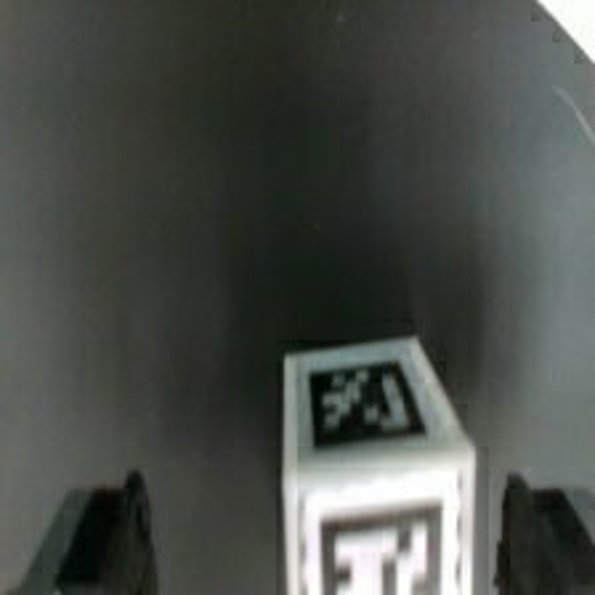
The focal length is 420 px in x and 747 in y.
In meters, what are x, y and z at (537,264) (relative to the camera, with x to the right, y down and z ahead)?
(0.052, -0.004, 0.094)

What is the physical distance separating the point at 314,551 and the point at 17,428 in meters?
0.072

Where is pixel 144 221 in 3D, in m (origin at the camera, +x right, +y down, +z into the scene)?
(-0.033, -0.009, 0.089)

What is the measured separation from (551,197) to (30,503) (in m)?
0.124

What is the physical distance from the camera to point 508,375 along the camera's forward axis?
9.7cm

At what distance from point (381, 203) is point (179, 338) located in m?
0.047

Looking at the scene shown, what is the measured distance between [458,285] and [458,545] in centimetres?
3.6

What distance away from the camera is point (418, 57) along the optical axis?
8.6 cm

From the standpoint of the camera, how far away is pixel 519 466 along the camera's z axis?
0.101m

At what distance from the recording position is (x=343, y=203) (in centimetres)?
9.0

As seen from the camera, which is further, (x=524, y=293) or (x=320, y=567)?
(x=524, y=293)

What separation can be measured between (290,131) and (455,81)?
3.5 cm

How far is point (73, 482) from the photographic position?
0.097m

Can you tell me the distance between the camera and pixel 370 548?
2.67 inches

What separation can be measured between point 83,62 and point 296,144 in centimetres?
4.4

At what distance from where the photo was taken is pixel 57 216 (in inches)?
3.49

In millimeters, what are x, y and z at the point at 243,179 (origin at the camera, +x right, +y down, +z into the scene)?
(-12, -14, 89)

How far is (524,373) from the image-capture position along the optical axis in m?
0.097

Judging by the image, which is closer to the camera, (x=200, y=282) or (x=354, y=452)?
(x=354, y=452)

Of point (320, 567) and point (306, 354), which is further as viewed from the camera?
point (306, 354)

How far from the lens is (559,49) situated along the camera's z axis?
0.286 feet
